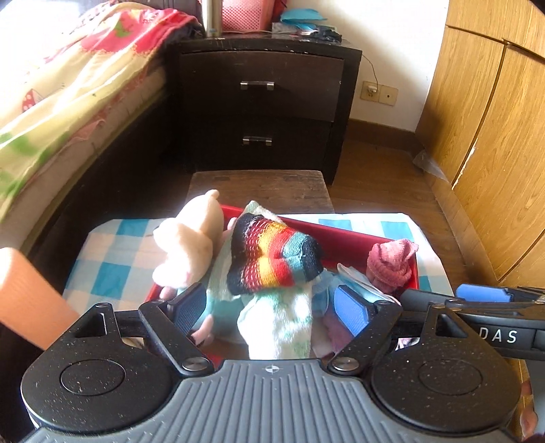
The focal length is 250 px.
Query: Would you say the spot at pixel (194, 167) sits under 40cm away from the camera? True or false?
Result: false
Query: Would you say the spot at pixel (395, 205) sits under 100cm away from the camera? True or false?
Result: true
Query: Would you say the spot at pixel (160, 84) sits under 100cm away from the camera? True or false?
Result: true
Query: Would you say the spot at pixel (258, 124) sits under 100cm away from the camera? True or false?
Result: true
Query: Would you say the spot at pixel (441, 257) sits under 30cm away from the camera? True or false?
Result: false
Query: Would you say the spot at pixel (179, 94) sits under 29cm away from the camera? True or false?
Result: false
